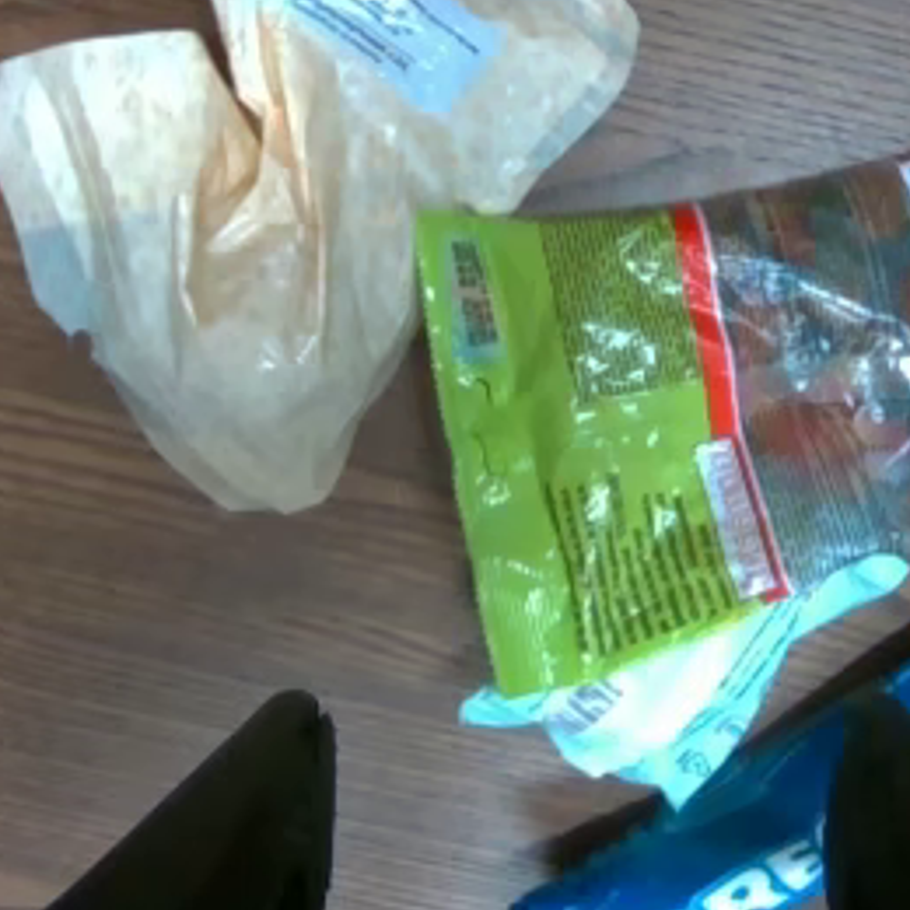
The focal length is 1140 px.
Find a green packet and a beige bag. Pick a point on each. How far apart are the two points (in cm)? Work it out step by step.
Green packet: pixel (729, 432), depth ≈ 33.6 cm
Beige bag: pixel (428, 40), depth ≈ 31.2 cm
Offset across the image ≈ 13.9 cm
Depth offset = 33.6 - 31.2 = 2.4 cm
Distance = √(offset across the image² + depth offset²) = √(13.9² + 2.4²) = 14.1 cm
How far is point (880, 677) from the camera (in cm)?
38.2
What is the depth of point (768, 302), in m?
0.340
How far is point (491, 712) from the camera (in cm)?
36.1
